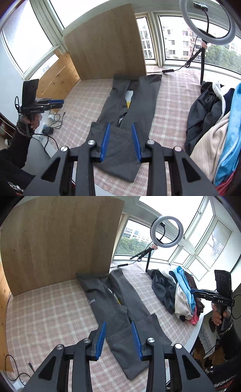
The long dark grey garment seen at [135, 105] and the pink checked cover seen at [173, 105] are 0.18 m apart.
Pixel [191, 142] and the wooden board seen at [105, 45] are 0.63 m apart.
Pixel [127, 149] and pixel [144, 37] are 0.65 m apart.
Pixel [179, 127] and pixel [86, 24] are 0.72 m apart.
